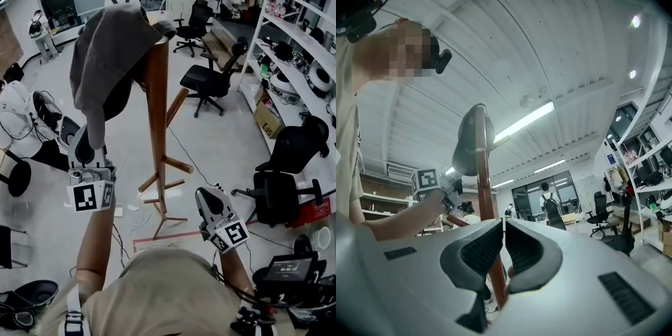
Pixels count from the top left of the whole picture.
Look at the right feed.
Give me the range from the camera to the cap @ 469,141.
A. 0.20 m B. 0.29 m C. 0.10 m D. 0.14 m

B. 0.29 m

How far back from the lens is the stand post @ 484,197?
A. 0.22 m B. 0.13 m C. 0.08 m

A. 0.22 m

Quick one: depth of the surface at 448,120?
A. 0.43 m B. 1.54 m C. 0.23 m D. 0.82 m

B. 1.54 m

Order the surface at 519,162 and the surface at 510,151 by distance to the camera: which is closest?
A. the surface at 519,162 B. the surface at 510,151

B. the surface at 510,151

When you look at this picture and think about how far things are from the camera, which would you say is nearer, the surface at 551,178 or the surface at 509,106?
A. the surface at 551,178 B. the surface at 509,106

B. the surface at 509,106

